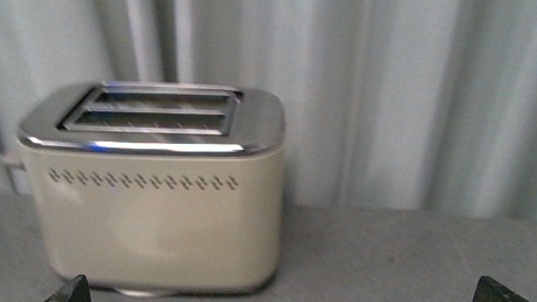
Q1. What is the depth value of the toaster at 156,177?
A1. Roughly 16.1 inches.

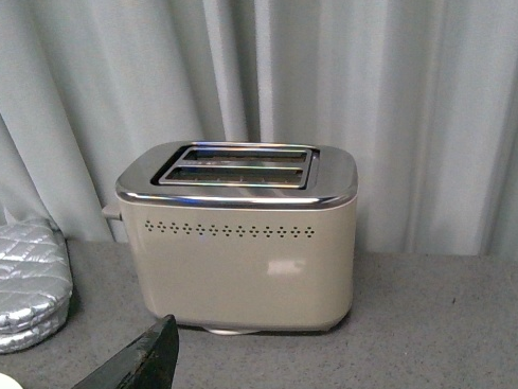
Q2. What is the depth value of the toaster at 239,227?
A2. Roughly 16.2 inches.

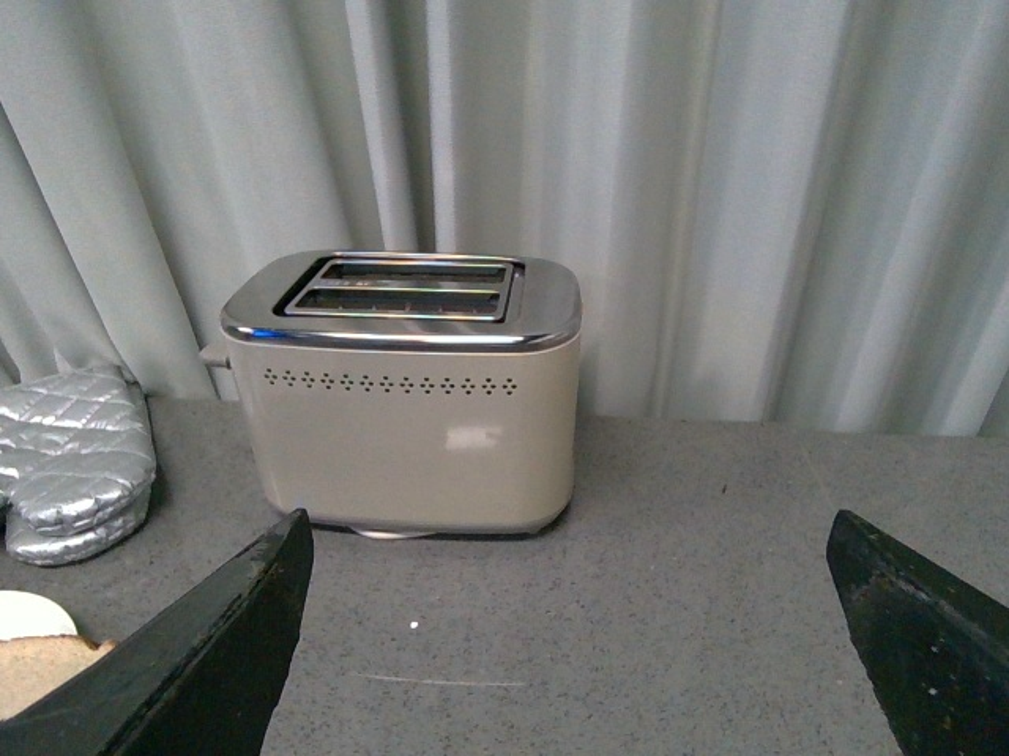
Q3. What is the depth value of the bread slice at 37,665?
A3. Roughly 15.1 inches.

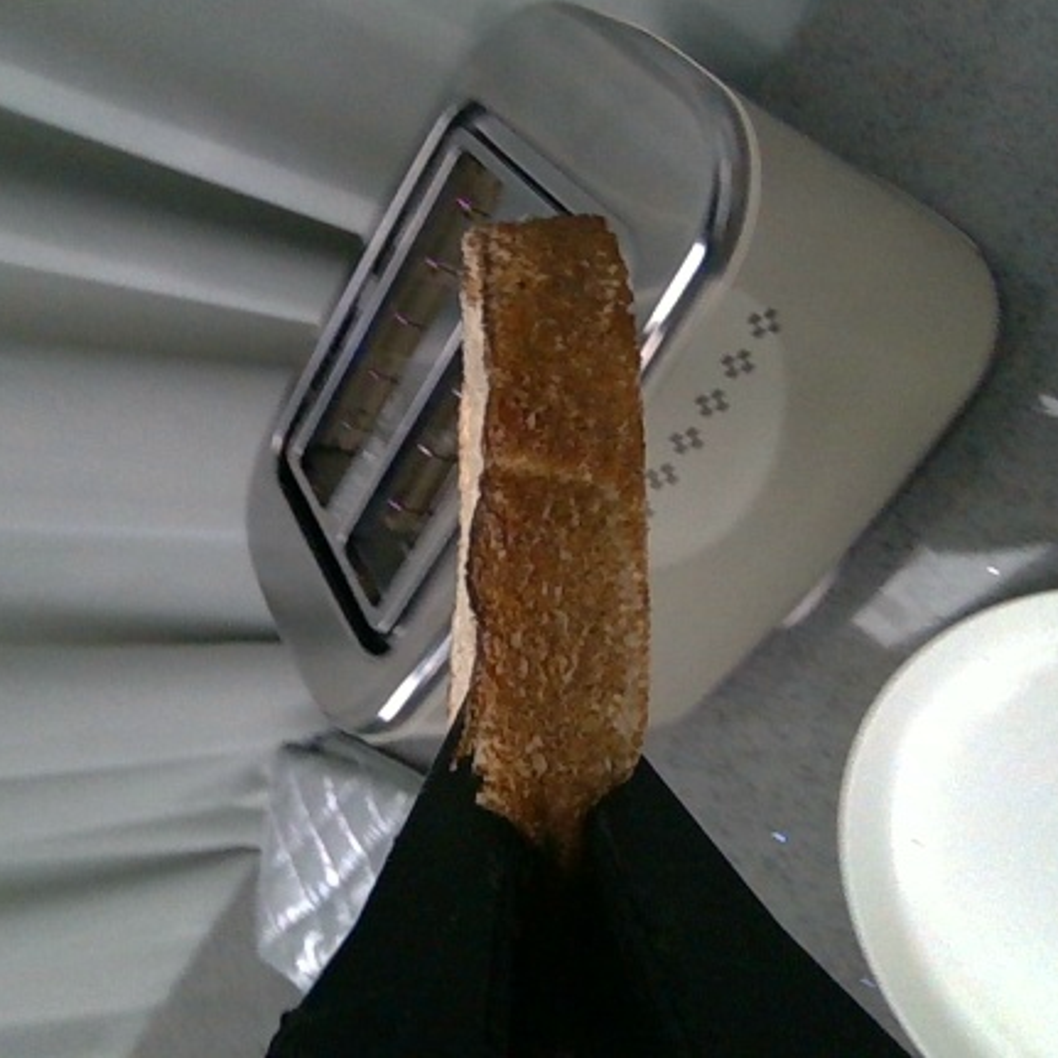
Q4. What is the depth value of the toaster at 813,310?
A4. Roughly 11.0 inches.

